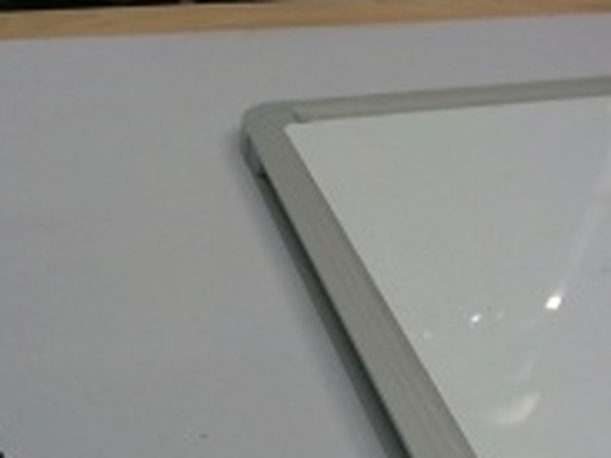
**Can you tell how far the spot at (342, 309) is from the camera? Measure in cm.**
approx. 22.7 centimeters

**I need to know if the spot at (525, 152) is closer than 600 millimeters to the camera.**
yep

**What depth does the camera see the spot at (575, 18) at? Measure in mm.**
approx. 484 millimeters

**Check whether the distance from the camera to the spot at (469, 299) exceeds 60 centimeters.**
nope

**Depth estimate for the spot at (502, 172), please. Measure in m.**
approx. 0.303 meters

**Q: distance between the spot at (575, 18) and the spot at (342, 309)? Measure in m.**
approx. 0.343 meters

